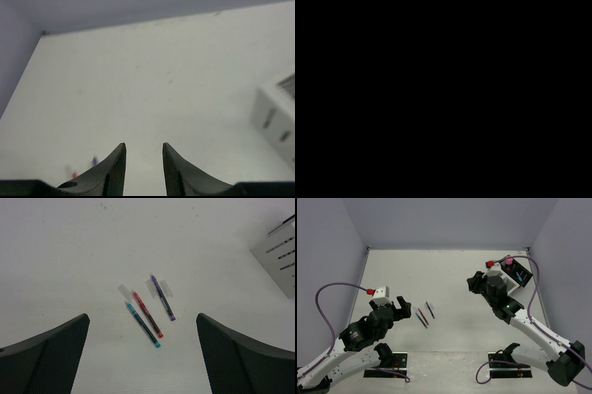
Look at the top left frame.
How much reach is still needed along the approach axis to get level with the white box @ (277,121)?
Along the tool axis, the white box @ (277,121) sits beyond the tool tip by 8.2 cm.

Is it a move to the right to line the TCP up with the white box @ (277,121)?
yes

